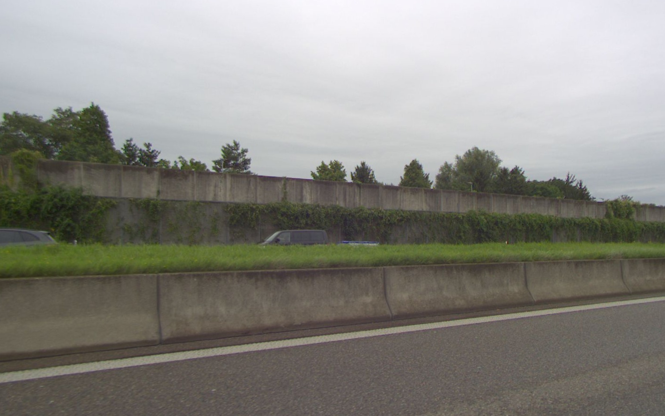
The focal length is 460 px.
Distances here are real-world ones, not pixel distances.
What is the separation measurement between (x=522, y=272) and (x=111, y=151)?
33883mm

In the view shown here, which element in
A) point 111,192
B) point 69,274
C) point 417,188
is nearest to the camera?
point 69,274

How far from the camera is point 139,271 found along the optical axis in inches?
223

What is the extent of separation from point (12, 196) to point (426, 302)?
2974 cm

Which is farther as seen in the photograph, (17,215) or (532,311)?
(17,215)

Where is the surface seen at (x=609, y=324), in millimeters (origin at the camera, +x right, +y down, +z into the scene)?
(4344, 1749, 7134)

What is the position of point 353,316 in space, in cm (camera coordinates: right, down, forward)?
(32, 159, 695)

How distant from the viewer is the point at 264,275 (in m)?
6.49

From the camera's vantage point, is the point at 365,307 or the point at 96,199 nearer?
the point at 365,307

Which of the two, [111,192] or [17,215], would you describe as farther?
[111,192]

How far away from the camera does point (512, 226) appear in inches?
2047

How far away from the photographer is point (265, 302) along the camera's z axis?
21.0 ft

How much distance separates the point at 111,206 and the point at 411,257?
95.6 feet

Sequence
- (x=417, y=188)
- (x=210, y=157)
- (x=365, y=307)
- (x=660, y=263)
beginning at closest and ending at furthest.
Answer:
(x=365, y=307), (x=660, y=263), (x=417, y=188), (x=210, y=157)

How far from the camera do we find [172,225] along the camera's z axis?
111 ft

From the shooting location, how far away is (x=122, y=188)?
3256 cm

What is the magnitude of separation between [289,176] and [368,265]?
32179mm

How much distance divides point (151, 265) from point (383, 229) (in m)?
37.7

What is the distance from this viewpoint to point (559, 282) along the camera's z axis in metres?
9.77

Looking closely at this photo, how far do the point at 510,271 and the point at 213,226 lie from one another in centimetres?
2880

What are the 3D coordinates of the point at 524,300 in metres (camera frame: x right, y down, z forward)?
(3.74, 1.74, 8.91)

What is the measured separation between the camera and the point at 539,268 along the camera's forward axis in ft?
31.4

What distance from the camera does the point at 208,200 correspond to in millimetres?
35024
